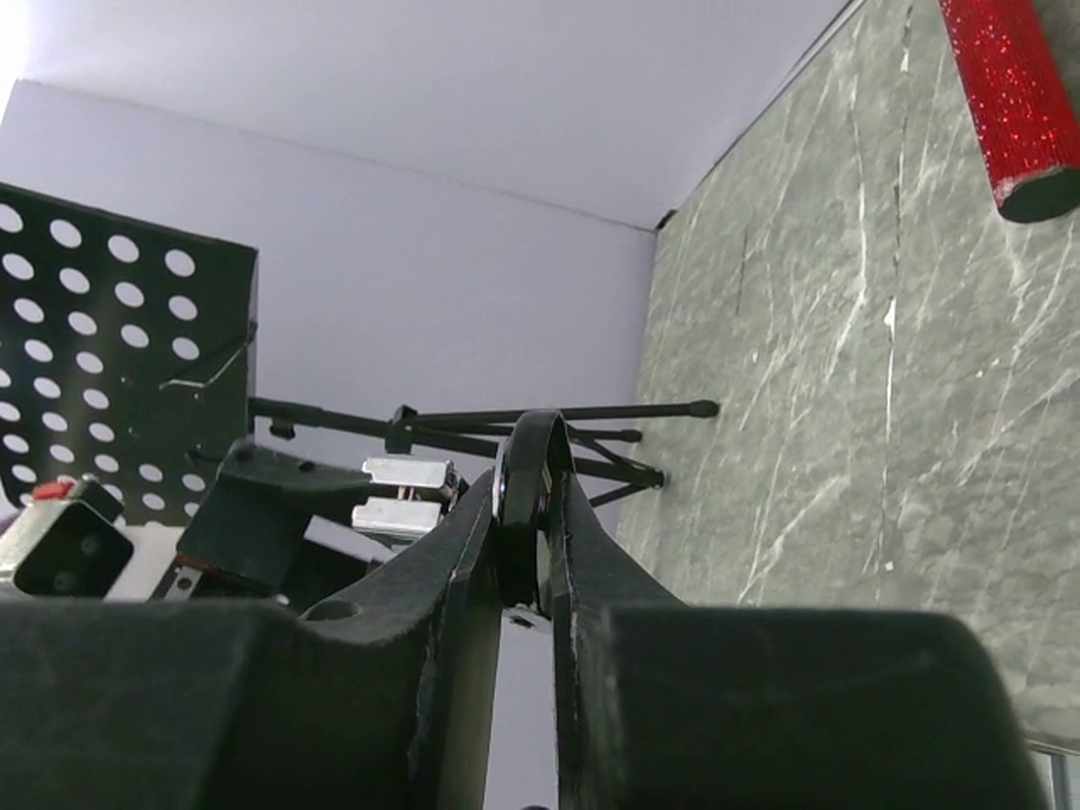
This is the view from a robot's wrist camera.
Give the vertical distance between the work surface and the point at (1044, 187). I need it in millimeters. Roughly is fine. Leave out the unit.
27
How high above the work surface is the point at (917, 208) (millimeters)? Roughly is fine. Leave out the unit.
0
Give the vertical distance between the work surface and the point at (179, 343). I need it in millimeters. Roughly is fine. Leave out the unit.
495
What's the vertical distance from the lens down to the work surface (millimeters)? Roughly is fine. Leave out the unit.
286
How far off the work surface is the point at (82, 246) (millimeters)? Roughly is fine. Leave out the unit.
566
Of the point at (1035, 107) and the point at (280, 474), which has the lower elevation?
point at (1035, 107)
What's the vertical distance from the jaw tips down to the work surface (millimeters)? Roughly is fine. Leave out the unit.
259
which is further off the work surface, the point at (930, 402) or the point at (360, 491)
point at (360, 491)
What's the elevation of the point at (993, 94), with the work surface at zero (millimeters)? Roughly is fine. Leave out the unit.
35
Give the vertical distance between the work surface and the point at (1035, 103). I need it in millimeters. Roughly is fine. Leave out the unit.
31
